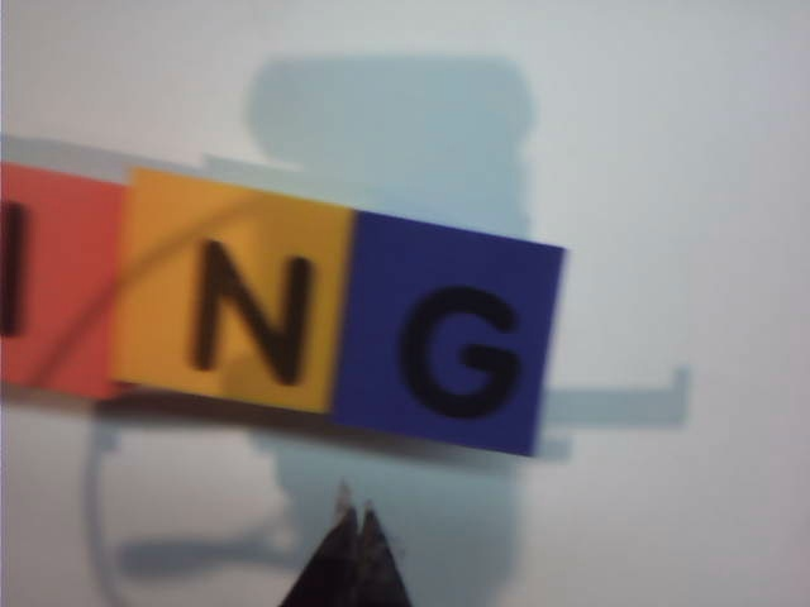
the red block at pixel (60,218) relative to gripper - Left 0.079 m / up 0.025 m / forward 0.068 m
